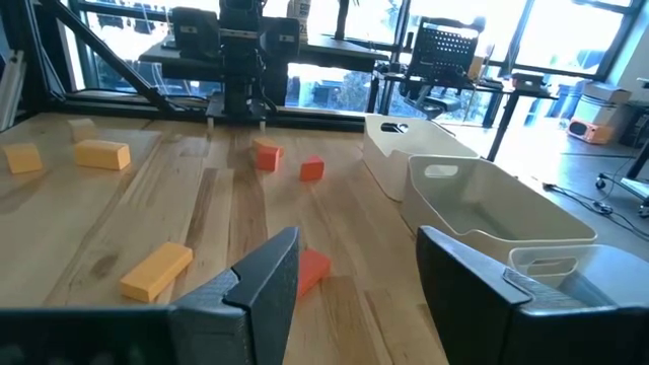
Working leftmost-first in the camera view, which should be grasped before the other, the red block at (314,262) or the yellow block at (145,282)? the yellow block
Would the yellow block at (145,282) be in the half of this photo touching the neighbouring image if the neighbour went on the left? yes
